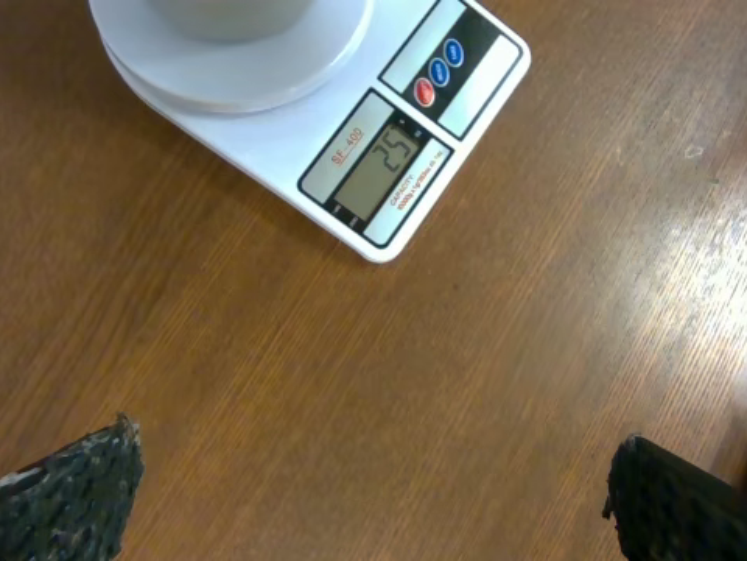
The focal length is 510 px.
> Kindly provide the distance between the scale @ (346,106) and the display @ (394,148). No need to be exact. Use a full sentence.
The distance from the scale @ (346,106) to the display @ (394,148) is 0.03 m.
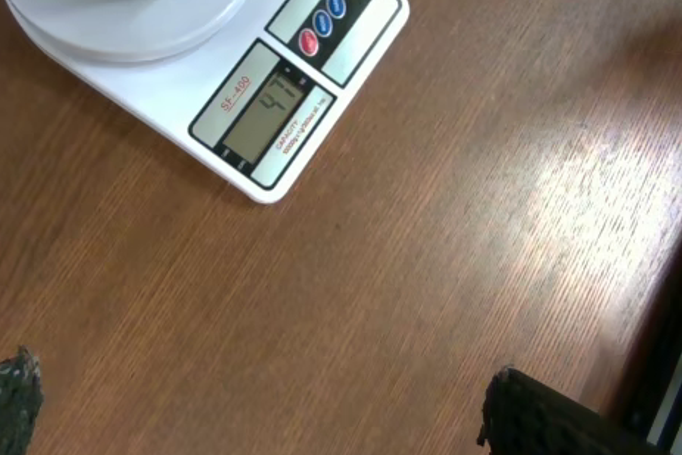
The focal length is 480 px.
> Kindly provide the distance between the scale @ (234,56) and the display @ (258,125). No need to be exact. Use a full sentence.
The distance from the scale @ (234,56) to the display @ (258,125) is 0.04 m.
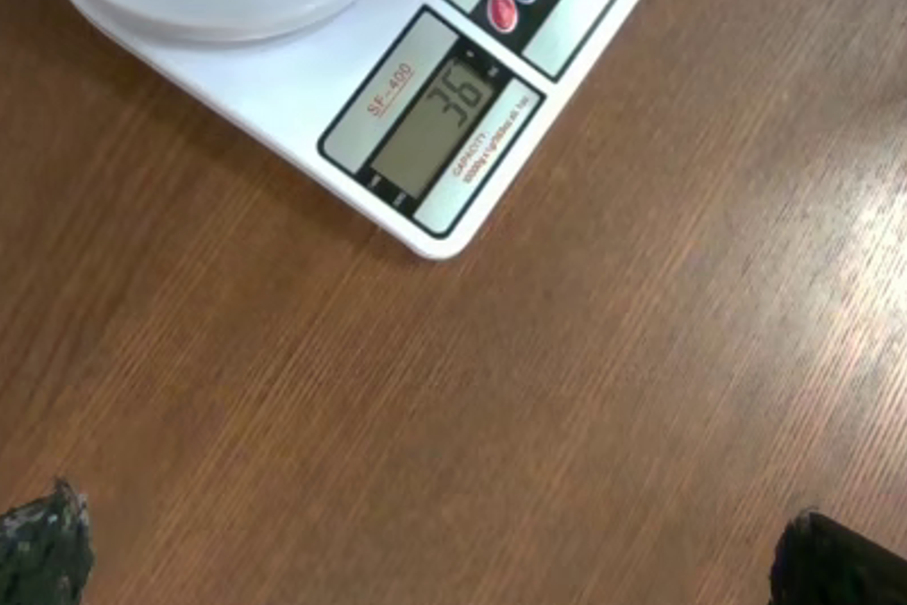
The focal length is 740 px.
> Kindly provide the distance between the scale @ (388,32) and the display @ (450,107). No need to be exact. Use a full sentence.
The distance from the scale @ (388,32) to the display @ (450,107) is 0.03 m.
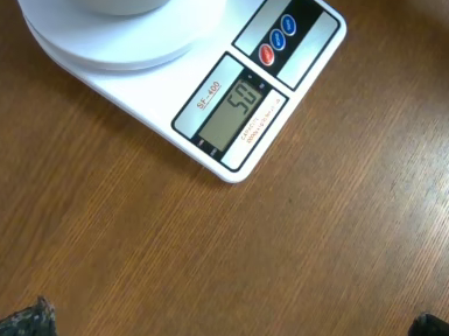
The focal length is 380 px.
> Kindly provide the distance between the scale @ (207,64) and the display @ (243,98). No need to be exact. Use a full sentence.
The distance from the scale @ (207,64) to the display @ (243,98) is 0.03 m.
